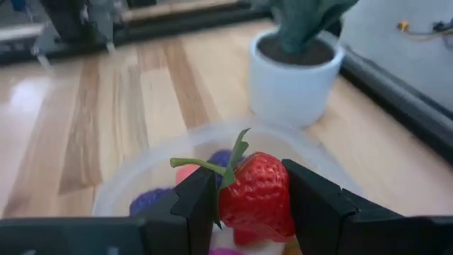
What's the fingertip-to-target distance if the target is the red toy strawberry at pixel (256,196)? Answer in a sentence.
I'd put it at 0.025 metres.
